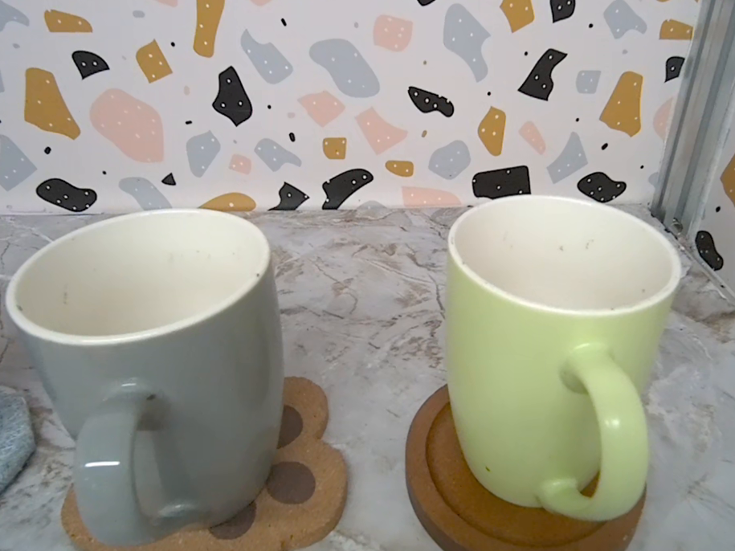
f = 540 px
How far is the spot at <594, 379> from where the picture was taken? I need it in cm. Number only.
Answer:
14.7
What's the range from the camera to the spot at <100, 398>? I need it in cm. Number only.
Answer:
16.9
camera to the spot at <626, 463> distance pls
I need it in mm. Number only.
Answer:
137
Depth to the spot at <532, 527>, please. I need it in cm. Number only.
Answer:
21.2
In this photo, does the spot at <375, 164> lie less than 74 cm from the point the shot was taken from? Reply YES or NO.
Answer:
YES.
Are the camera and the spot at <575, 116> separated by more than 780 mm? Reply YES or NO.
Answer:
NO.
